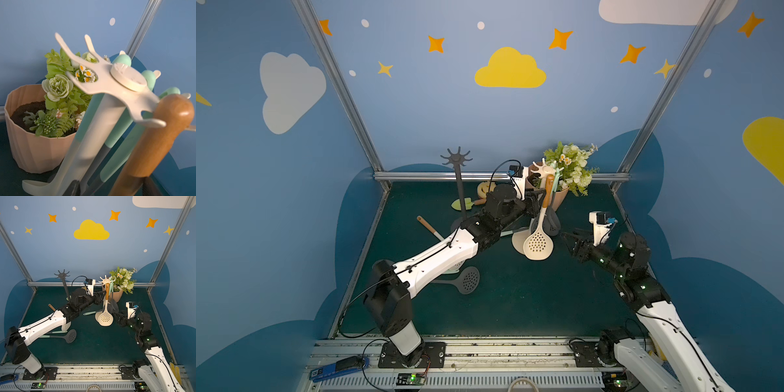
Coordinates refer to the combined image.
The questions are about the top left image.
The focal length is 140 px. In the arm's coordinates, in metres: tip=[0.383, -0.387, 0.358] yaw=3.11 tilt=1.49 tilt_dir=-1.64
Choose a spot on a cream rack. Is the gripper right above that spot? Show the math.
Cream rack: at (128, 79)
Spot straight below the gripper: (111, 181)
Offset right in the image ≈ -0.016 m, after correcting for the viewing angle (in raw pixels, the point is right of the landing spot)
Offset up in the image ≈ 0.030 m
Image right, in the arm's axes = (cos(yaw), sin(yaw)) = (cos(3.11), sin(3.11)) = (-1.000, 0.032)
Image up, in the arm's axes = (-sin(yaw), cos(yaw)) = (-0.032, -1.000)
Move = offset right × image right + offset up × image up = -0.016 × (-1.000, 0.032) + 0.030 × (-0.032, -1.000) = (0.015, -0.031) m
Goal = tip + move = (0.383, -0.387) + (0.015, -0.031) = (0.398, -0.418) m
Distance to move = √(0.015² + (-0.031)²) = 0.034 m
Lined up (within 0.02 m)? 0.034 ≥ 0.02, so no
